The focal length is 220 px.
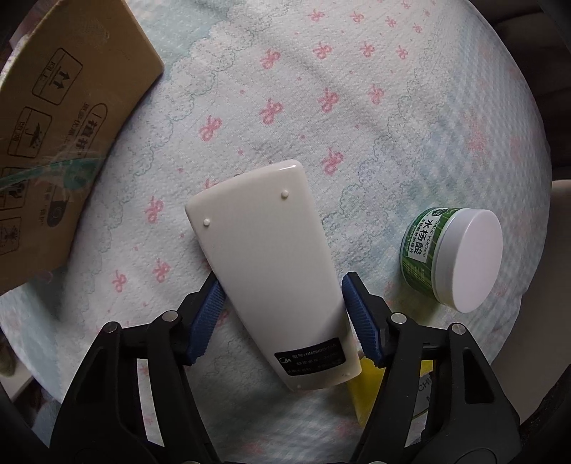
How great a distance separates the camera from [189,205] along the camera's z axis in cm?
9.3

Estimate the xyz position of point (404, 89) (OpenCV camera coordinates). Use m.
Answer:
(0.093, -0.106, 0.118)

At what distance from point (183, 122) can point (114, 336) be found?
11.5cm

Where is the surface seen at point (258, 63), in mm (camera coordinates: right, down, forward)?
(-13, -104, 106)

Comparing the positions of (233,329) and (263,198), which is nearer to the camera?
(263,198)

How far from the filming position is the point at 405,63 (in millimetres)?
113

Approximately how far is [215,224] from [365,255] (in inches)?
3.70

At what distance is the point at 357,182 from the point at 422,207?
58mm

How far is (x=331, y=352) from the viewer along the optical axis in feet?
0.354

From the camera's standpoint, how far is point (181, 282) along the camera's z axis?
0.389 feet

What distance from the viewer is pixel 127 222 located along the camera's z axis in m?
0.110

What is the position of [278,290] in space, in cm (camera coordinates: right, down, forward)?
(-0.1, 2.8, 10.0)

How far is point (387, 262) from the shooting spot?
13.6 centimetres

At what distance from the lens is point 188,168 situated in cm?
10.9

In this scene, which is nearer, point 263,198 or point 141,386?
point 263,198

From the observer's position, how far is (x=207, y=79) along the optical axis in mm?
105

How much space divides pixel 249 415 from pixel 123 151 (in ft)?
0.737

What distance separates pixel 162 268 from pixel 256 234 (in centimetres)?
6.7

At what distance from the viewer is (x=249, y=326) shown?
0.351ft

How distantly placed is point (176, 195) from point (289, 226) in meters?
0.066

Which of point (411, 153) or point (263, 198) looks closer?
point (263, 198)
